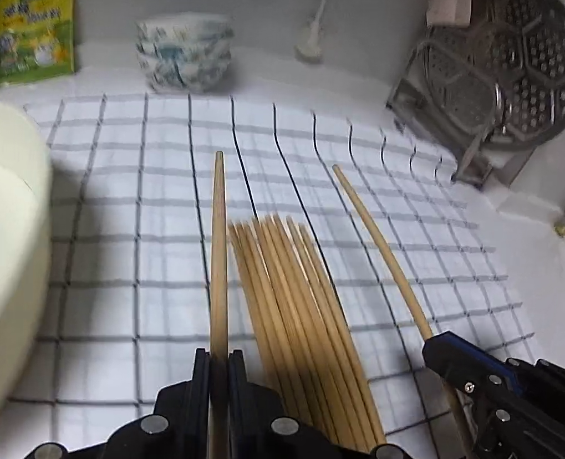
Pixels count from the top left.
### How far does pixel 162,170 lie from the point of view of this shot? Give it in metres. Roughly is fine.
0.28 metres.

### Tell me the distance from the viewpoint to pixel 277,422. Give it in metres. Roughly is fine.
0.07 metres.

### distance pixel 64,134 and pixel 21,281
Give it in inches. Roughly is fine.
9 inches.

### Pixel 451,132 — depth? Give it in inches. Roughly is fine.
19 inches.

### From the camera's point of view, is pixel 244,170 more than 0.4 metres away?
No.

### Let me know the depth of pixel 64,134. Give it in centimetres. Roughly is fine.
28 centimetres.

